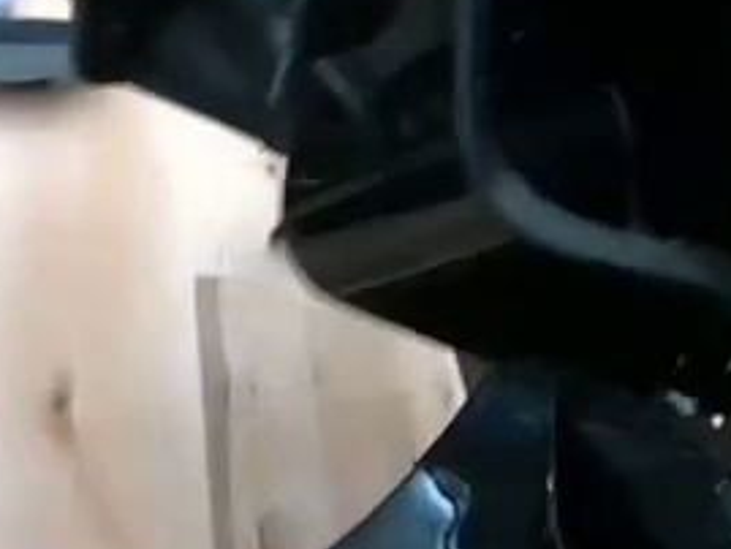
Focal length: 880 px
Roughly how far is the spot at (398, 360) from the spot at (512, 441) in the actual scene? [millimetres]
Estimated: 303 mm.
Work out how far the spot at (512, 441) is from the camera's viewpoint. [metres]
0.079 m.
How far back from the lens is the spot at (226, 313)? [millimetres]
Close to 371 mm.
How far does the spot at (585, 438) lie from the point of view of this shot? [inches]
It's 3.2 in away.
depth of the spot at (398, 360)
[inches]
About 15.0 in.
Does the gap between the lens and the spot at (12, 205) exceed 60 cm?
No
